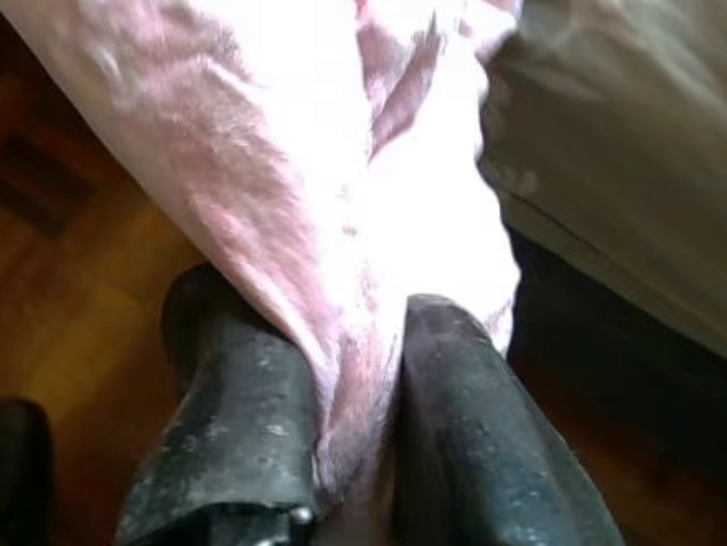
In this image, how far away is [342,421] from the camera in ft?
0.226

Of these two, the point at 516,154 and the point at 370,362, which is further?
the point at 516,154

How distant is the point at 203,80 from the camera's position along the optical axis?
6.9 centimetres

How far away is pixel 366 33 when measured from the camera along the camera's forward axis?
3.40 inches

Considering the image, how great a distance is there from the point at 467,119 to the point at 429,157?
2.9cm

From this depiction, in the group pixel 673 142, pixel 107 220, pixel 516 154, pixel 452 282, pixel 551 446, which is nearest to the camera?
pixel 551 446

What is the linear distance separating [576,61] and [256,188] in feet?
0.968

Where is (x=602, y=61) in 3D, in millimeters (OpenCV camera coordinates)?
(112, -100, 321)

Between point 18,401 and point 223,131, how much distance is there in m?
0.674

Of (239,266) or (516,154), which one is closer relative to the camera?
(239,266)

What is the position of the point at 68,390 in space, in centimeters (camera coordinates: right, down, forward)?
(-30.5, 12.1, 65.3)

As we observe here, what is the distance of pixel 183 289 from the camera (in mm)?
74

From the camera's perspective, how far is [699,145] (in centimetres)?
32.7

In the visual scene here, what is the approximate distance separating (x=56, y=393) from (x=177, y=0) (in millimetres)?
670

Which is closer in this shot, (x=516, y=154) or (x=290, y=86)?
(x=290, y=86)

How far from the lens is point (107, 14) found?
7.4cm

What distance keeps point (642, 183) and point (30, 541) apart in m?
0.588

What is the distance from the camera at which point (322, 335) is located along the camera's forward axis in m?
0.068

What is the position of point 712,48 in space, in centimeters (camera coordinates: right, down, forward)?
(15.5, -10.0, 30.5)

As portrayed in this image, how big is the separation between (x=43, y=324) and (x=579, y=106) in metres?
0.573

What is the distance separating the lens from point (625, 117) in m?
0.334

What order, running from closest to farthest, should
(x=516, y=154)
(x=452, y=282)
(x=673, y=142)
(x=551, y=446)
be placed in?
(x=551, y=446)
(x=452, y=282)
(x=673, y=142)
(x=516, y=154)

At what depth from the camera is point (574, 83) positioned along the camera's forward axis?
0.331 metres
